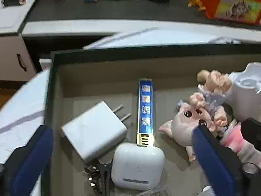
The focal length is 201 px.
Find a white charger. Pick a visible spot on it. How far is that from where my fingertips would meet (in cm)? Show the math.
Where the fingertips would meet: pixel (120, 124), depth ≈ 13.1 cm
White charger: pixel (93, 135), depth ≈ 17.1 cm
Ahead = object depth - fingertip depth = 17.1 - 13.1 = 4.0 cm
Right of the fingertips ≈ -2.4 cm
Down from the fingertips ≈ 2.1 cm
Straight-line distance = √(ahead² + right² + down²) = √(4.0² + (-2.4)² + 2.1²) = 5.1 cm
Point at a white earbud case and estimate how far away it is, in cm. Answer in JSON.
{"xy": [137, 166], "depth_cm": 15.3}
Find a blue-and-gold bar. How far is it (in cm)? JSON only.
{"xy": [145, 112], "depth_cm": 18.8}
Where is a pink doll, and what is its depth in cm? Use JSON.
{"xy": [204, 116], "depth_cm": 16.5}
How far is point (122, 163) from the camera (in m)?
0.154
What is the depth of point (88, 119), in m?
0.180
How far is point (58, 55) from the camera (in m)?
0.190
